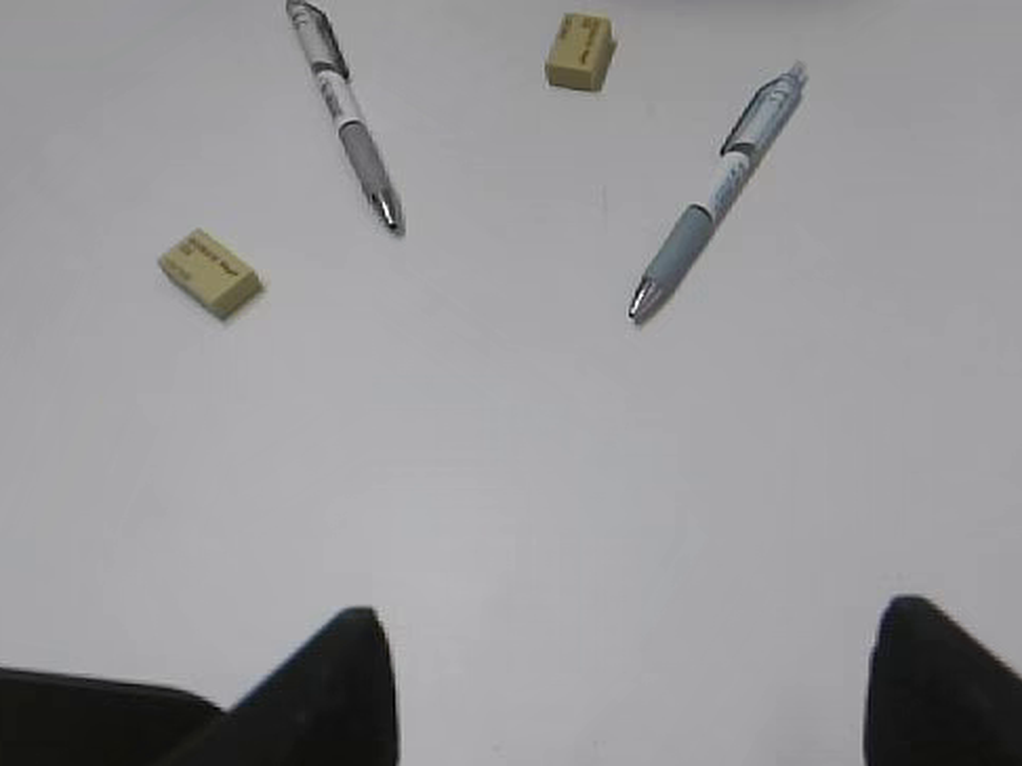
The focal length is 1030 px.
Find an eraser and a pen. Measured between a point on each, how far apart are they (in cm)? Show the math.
Eraser: at (200, 264), depth ≈ 38.8 cm
Pen: at (774, 104), depth ≈ 42.5 cm
Difference across the image ≈ 23.1 cm
Depth difference = 42.5 − 38.8 = 3.7 cm
Total distance = √(difference across the image² + depth difference²) = √(23.1² + 3.7²) = 23.4 cm
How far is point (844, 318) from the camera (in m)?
0.386
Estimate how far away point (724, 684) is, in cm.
32.5
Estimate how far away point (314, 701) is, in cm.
9.4
